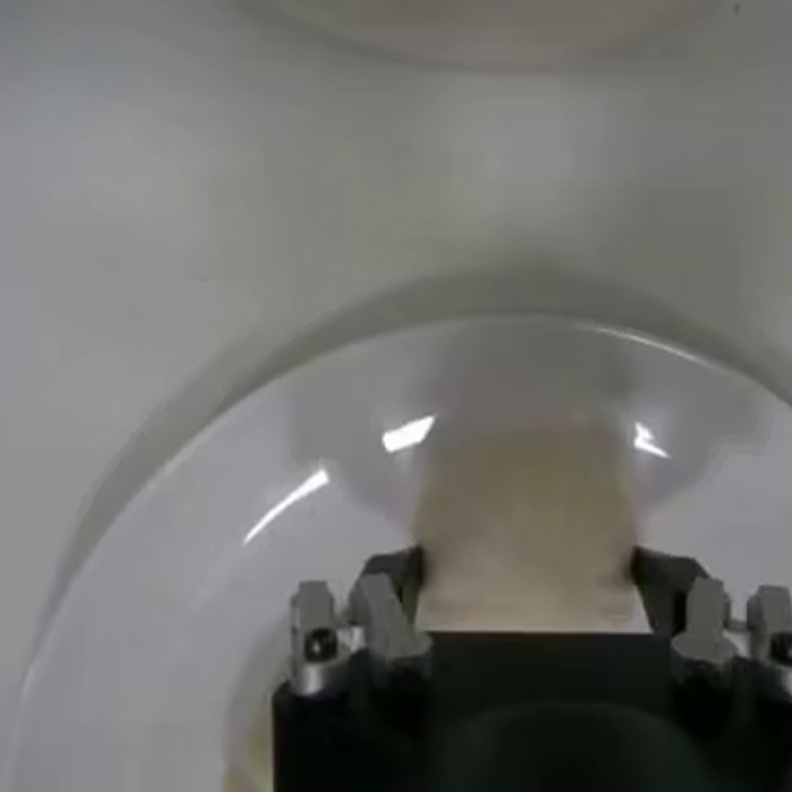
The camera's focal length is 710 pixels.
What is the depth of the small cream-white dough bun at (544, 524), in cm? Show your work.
Actual size ≈ 7.8 cm
Endpoints: (414, 524), (635, 524)
Size in the image = 635 - 414 = 221 px
Distance from the camera = focal length × actual size / size in the image = 710 × 7.8 / 221 = 25.1 cm
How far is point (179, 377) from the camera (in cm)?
24.2
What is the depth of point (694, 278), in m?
0.262
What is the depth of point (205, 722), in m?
0.230
